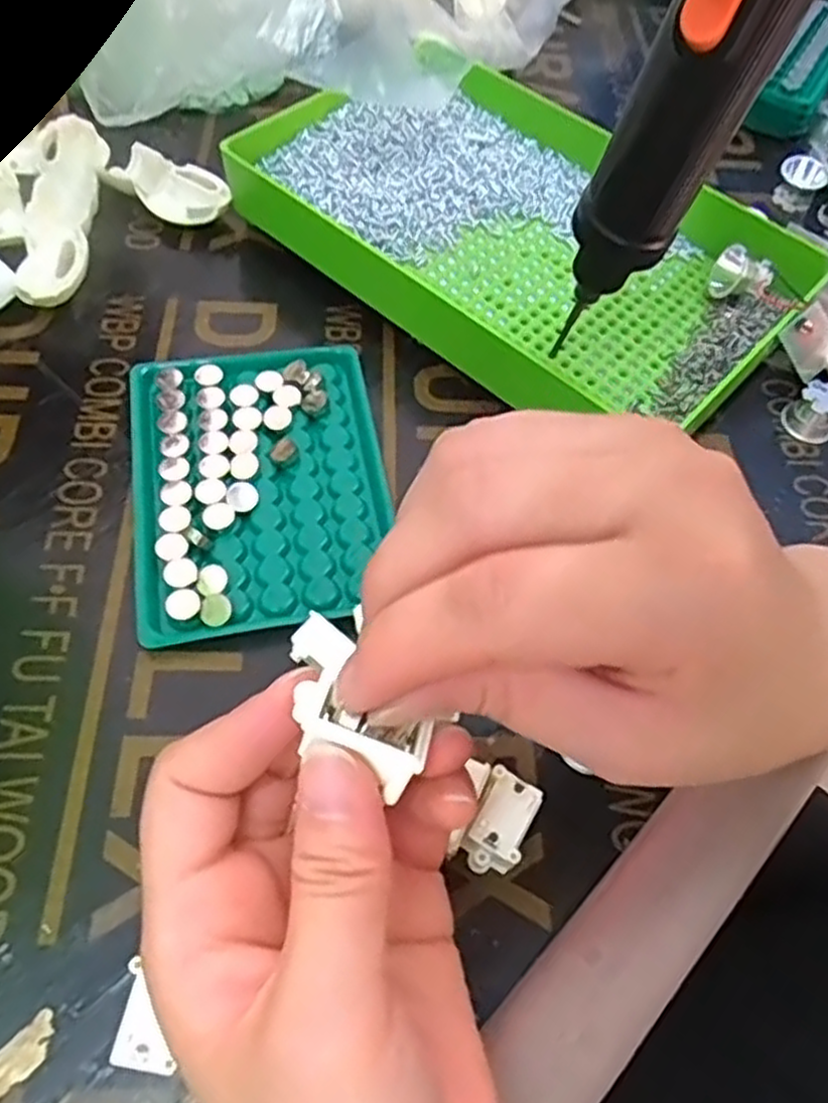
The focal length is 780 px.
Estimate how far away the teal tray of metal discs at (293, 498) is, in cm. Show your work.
Endpoints: (257, 353), (257, 632)
Actual size ~ 10.9 cm
Size in pixels = 632 - 353 = 279 px
Depth = focal length * actual size / size in pixels = 780 * 10.9 / 279 = 30.5 cm
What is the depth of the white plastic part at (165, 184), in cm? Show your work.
Endpoints: (106, 169), (221, 214)
Actual size ~ 6.1 cm
Size in pixels = sqrt((221 - 106)**2 + (214 - 169)**2) = 123 px
Depth = focal length * actual size / size in pixels = 780 * 6.1 / 123 = 38.7 cm
